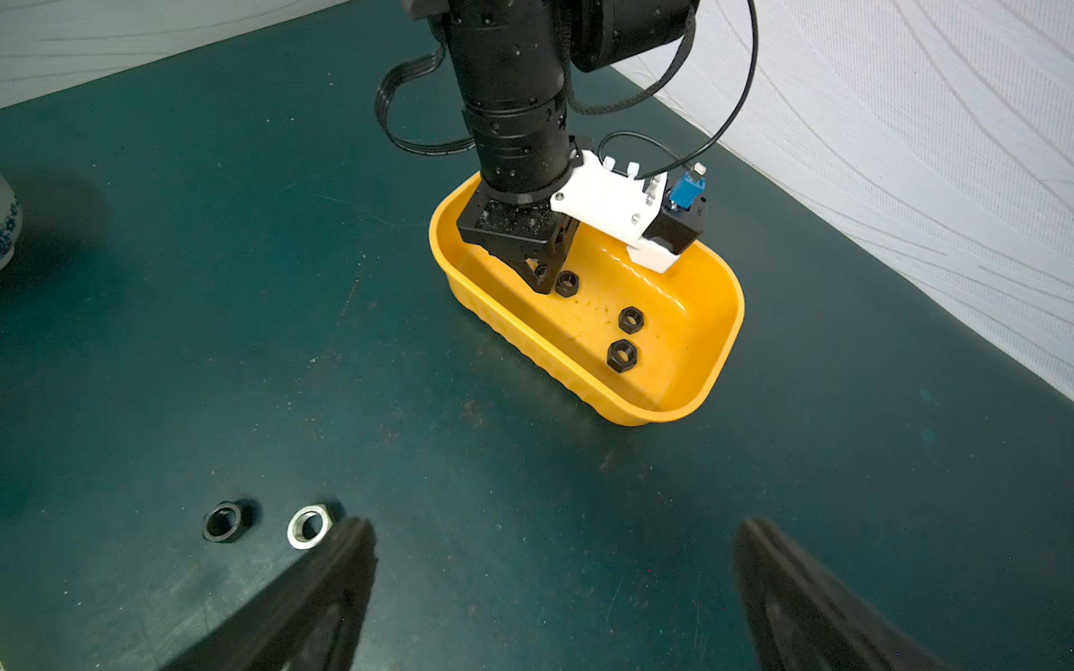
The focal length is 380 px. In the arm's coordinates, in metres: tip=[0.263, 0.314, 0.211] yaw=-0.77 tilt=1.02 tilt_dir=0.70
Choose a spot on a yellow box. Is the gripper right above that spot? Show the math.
Yellow box: at (691, 303)
Where the gripper would land: (501, 561)
Offset right in the picture ≈ 0.166 m
Offset up in the picture ≈ 0.205 m
Picture right, in the arm's axes = (cos(yaw), sin(yaw)) = (cos(-0.77), sin(-0.77)) = (0.718, -0.696)
Picture up, in the arm's axes = (-sin(yaw), cos(yaw)) = (0.696, 0.718)
Move = offset right × picture right + offset up × picture up = 0.166 × (0.718, -0.696) + 0.205 × (0.696, 0.718) = (0.262, 0.032) m
New position = tip + move = (0.263, 0.314) + (0.262, 0.032) = (0.525, 0.346) m
Distance to move = √(0.262² + 0.032²) = 0.264 m
Lined up (within 0.02 m)? 0.264 ≥ 0.02, so no
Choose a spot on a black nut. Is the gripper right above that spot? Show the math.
Black nut: at (621, 350)
Where the gripper would land: (501, 561)
Offset right in the picture ≈ 0.097 m
Offset up in the picture ≈ 0.159 m
Picture right, in the arm's axes = (cos(yaw), sin(yaw)) = (cos(-0.77), sin(-0.77)) = (0.718, -0.696)
Picture up, in the arm's axes = (-sin(yaw), cos(yaw)) = (0.696, 0.718)
Move = offset right × picture right + offset up × picture up = 0.097 × (0.718, -0.696) + 0.159 × (0.696, 0.718) = (0.180, 0.047) m
New position = tip + move = (0.263, 0.314) + (0.180, 0.047) = (0.443, 0.361) m
Distance to move = √(0.180² + 0.047²) = 0.186 m
Lined up (within 0.02 m)? 0.186 ≥ 0.02, so no
